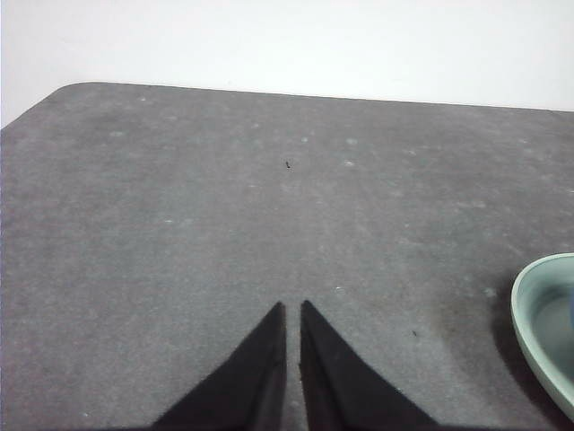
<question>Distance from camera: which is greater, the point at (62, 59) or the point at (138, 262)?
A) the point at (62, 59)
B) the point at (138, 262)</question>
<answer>A</answer>
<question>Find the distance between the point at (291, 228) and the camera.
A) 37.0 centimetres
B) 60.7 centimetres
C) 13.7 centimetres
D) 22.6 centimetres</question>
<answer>A</answer>
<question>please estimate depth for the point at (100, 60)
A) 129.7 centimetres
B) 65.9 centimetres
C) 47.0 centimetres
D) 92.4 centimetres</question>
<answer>B</answer>
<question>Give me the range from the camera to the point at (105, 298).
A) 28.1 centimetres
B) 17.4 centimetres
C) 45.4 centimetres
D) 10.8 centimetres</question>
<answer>A</answer>
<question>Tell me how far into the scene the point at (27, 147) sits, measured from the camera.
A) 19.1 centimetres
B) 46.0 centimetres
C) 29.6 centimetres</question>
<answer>B</answer>
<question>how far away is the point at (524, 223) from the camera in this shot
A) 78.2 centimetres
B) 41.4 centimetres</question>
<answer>B</answer>
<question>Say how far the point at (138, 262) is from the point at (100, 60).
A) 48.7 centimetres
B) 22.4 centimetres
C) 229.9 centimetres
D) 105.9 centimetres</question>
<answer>A</answer>
